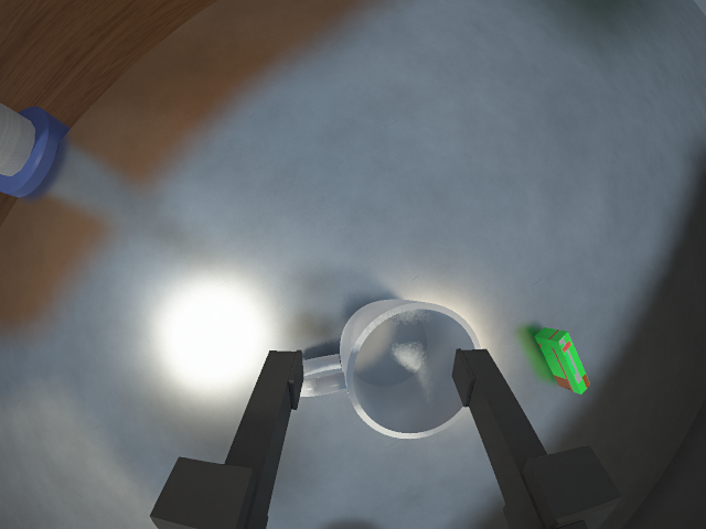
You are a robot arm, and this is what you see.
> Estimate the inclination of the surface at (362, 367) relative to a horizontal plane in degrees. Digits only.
0
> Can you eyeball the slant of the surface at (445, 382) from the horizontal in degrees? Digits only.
89
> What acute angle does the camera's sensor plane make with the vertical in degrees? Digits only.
83
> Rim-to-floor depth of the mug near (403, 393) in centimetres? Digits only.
8.0
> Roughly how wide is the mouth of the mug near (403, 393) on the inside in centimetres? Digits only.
6.7
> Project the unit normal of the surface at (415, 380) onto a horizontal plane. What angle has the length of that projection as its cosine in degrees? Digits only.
6
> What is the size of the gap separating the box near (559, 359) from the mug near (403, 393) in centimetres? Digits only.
9.6
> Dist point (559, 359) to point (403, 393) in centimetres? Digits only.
13.7
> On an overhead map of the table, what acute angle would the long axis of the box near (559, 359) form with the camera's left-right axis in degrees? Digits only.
56
